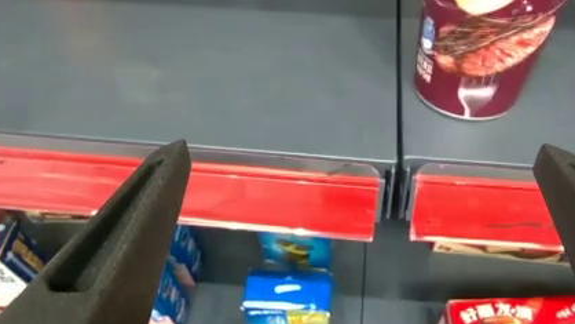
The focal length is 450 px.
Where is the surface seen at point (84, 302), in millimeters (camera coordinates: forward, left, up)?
(75, 32, -22)

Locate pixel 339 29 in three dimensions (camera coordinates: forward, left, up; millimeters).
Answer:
(316, -36, 93)

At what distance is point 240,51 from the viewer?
1.008ft

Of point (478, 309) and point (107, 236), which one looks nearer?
point (107, 236)

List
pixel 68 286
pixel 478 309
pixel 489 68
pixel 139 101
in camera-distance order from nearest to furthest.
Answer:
pixel 68 286 → pixel 489 68 → pixel 139 101 → pixel 478 309

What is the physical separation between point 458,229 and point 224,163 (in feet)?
0.442

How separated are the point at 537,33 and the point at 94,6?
30.3cm

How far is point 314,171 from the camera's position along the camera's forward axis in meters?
0.248

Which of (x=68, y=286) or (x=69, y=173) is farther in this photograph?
(x=69, y=173)

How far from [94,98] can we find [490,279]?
0.533m

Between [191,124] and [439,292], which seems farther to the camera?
[439,292]

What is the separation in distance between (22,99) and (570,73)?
339 millimetres

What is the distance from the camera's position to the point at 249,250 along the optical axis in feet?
2.092

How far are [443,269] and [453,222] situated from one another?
0.406 metres

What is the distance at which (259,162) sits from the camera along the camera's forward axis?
25.4 centimetres

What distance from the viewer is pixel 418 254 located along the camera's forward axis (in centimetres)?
62.4

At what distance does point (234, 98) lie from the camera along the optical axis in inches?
11.02

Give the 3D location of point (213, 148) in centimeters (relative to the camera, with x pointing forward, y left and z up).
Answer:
(25.6, 4.0, 0.8)

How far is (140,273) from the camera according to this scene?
0.092 meters

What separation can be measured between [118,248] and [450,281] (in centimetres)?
58.6

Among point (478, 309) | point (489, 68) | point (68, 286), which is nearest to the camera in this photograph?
point (68, 286)

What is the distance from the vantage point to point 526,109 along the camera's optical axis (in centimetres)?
25.4

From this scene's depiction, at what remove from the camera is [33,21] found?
0.343 metres
